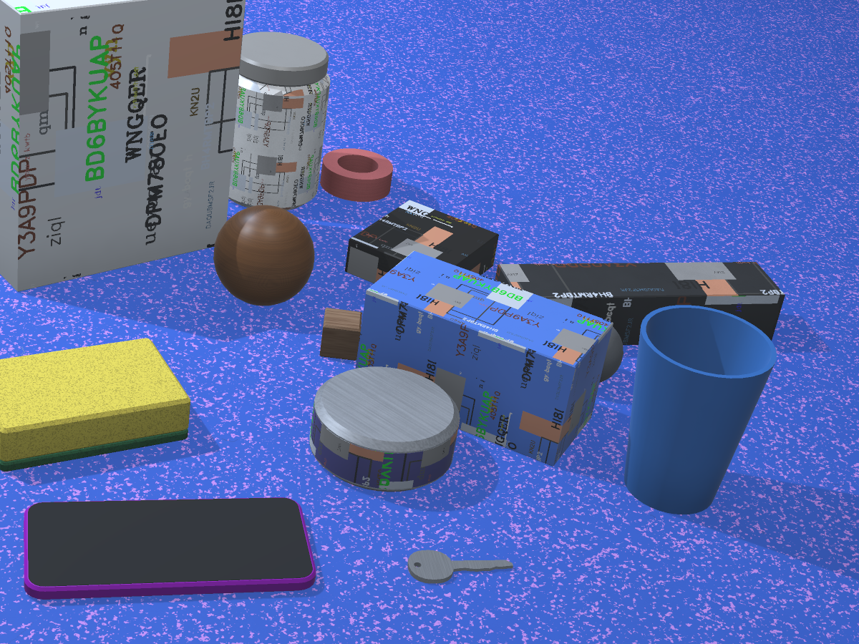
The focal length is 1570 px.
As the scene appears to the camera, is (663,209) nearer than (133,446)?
No

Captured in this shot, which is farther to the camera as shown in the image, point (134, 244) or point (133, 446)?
point (134, 244)

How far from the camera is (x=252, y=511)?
2.789 ft

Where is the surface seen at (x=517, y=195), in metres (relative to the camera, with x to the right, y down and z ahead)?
(0.071, -0.101, 1.256)

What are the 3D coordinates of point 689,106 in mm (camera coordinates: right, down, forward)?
(244, -202, 1476)

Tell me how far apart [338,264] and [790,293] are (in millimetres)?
341

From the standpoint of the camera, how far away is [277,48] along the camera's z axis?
3.745ft

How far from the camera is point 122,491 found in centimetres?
86.2

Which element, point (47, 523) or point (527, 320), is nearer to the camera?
point (47, 523)

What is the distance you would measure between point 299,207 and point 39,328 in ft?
0.849

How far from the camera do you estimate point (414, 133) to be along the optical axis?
1332 millimetres

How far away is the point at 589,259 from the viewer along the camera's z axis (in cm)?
117.9

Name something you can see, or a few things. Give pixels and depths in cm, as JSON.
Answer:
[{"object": "sponge", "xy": [88, 403], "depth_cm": 87.9}, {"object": "cup", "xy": [691, 403], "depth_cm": 86.8}]

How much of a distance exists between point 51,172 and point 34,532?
10.91 inches

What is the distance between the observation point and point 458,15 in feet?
5.256

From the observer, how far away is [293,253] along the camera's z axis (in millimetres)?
1018

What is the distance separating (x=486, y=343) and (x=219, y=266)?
0.204 m

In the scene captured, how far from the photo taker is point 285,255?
3.329ft
